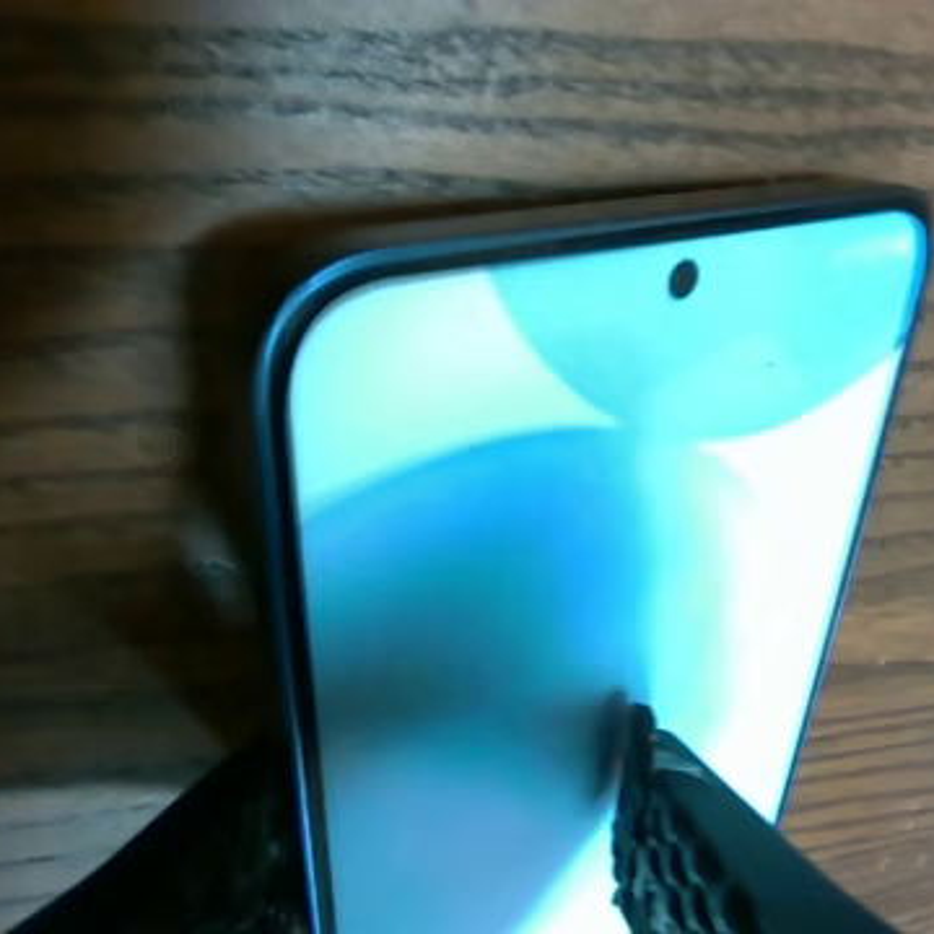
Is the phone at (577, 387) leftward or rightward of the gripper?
right

